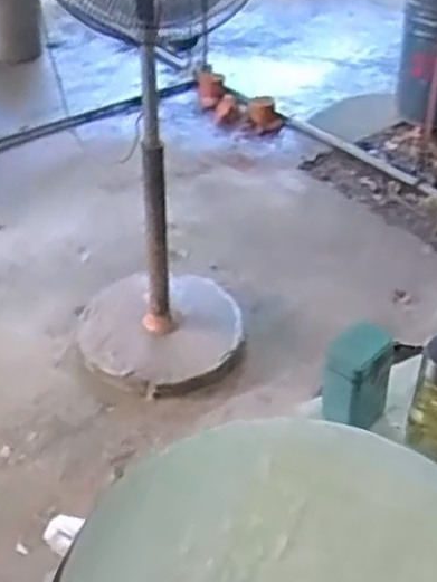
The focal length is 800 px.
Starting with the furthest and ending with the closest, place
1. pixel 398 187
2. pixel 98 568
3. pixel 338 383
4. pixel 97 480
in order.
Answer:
pixel 398 187, pixel 97 480, pixel 338 383, pixel 98 568

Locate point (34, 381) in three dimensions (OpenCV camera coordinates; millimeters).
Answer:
(-469, 228, 2039)

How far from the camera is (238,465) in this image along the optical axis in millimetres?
745

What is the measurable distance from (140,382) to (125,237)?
2.087ft

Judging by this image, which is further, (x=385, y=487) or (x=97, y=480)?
(x=97, y=480)

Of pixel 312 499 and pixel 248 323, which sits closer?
pixel 312 499

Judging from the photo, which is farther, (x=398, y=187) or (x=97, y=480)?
(x=398, y=187)

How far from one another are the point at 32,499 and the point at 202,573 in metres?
1.176

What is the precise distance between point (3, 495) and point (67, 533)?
0.334m

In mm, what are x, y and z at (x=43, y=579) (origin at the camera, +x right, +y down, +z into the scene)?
(-337, 548, 1574)

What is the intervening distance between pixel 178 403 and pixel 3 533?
48.8 cm

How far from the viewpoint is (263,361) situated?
2.161 meters

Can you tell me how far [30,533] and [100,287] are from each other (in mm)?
789

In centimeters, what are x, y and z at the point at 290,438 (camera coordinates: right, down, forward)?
(6.8, 13.9, 78.4)

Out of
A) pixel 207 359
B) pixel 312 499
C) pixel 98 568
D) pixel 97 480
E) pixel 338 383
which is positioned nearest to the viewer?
pixel 98 568

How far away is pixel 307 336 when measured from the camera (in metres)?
2.231

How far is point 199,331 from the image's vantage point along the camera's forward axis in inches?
82.55

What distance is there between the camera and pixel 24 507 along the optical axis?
173.9cm

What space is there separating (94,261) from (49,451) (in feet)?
2.249

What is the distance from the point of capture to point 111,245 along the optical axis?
2419 mm

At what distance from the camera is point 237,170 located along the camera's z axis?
279.6 cm

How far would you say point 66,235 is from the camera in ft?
7.991

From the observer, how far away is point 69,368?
2.086m
